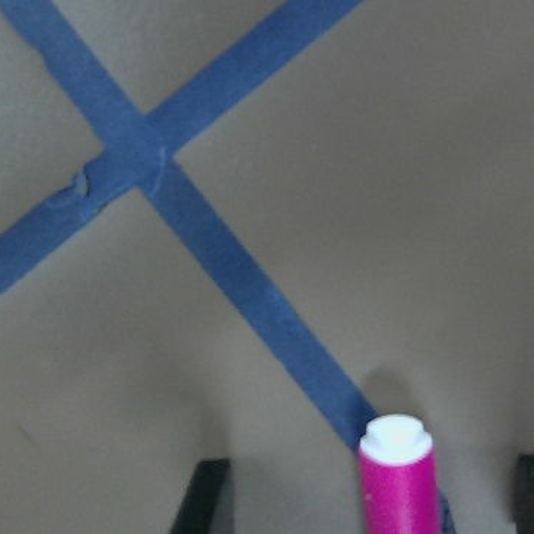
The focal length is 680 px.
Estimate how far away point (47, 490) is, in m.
0.153
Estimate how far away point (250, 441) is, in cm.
15.0
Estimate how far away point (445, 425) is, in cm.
14.9
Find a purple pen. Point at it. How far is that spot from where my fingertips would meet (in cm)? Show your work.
Where the fingertips would meet: at (372, 489), depth ≈ 16.0 cm
Purple pen: at (396, 450), depth ≈ 13.9 cm
Forward = object depth - fingertip depth = 13.9 - 16.0 = -2.1 cm
Right of the fingertips ≈ 0.3 cm
Down from the fingertips ≈ -1.6 cm
Distance = √(forward² + right² + down²) = √((-2.1)² + 0.3² + (-1.6)²) = 2.7 cm
